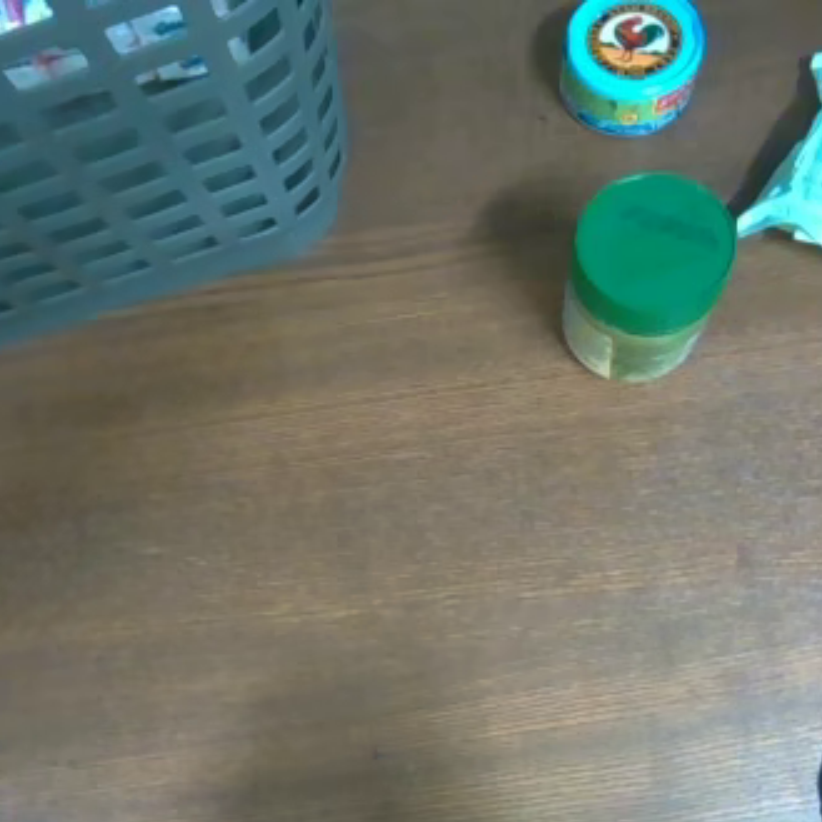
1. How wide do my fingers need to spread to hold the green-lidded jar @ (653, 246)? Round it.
6 cm
